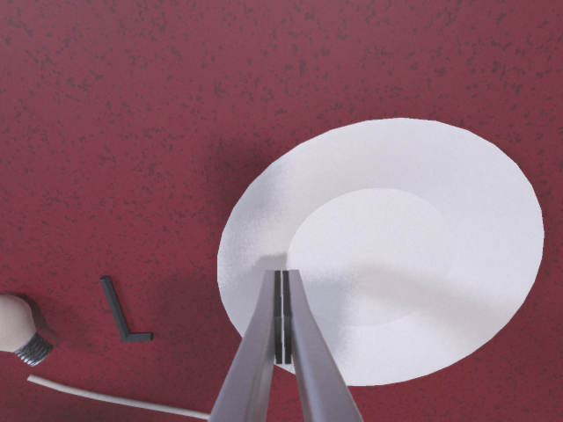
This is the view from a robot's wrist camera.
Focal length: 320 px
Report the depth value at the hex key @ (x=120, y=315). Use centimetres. 19 cm
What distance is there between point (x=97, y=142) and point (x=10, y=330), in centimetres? 11 cm
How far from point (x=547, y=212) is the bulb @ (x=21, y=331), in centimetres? 28 cm
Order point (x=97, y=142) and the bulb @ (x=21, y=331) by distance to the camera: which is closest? Point (x=97, y=142)
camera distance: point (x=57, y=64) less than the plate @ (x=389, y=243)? Yep
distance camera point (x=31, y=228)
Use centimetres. 16 cm
